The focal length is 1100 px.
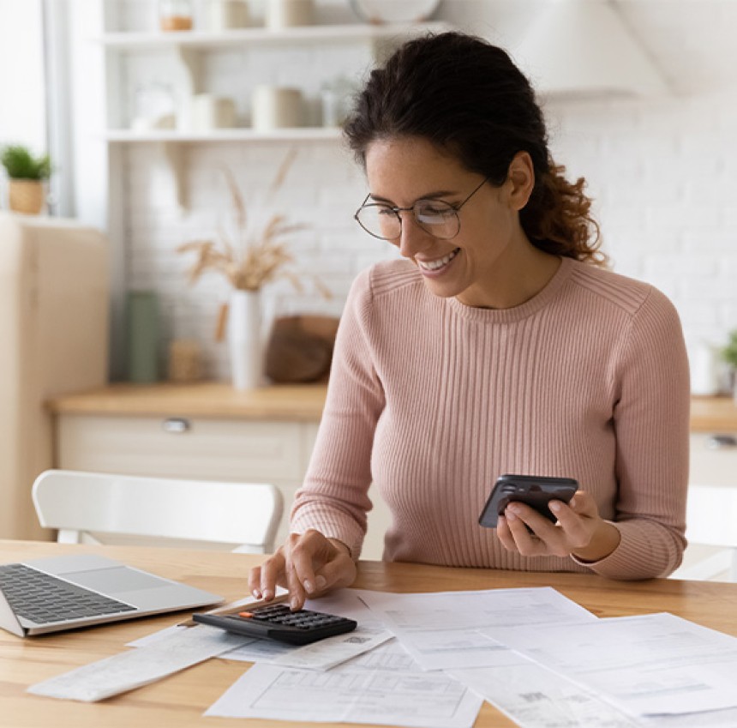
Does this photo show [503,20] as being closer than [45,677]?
No

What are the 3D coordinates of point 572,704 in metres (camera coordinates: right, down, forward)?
(0.20, 0.33, 1.08)

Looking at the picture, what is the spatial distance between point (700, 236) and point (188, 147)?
1.82 meters

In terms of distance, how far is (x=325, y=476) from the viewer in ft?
5.86

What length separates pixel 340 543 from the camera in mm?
1653

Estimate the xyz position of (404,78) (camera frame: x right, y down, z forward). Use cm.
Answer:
(5, -41, 160)

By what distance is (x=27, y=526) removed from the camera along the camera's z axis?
3391 mm

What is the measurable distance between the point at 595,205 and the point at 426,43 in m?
2.15

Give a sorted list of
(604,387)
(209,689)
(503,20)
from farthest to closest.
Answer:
(503,20)
(604,387)
(209,689)

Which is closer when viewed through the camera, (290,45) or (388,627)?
(388,627)

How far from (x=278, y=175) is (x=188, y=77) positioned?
46 centimetres

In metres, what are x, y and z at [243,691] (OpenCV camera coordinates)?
(-0.13, 0.34, 1.13)

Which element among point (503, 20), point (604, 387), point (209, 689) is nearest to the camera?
point (209, 689)

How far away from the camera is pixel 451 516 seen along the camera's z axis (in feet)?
5.70

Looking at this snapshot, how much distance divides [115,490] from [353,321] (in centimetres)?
58

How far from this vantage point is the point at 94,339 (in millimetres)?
3764

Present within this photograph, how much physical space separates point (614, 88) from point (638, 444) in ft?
6.47

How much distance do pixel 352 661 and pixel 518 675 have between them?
0.60ft

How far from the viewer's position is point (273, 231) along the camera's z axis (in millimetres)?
3873

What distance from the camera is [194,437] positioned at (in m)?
3.39

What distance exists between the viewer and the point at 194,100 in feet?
12.4

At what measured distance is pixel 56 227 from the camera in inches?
139

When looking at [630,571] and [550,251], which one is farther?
[550,251]
